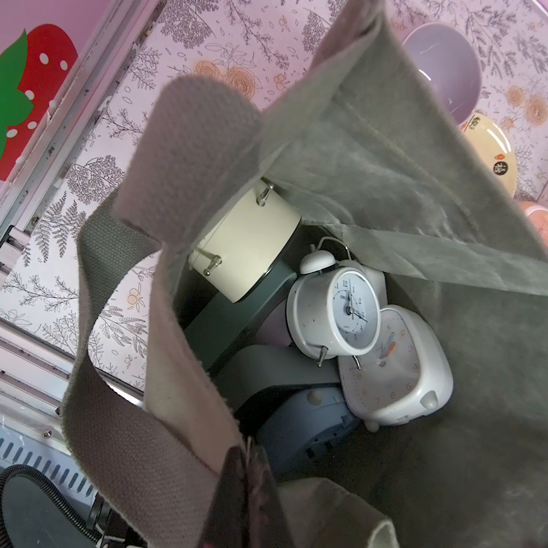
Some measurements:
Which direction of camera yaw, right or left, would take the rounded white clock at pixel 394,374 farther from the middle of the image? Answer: Left
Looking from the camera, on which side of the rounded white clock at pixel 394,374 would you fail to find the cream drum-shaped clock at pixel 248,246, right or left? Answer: Right
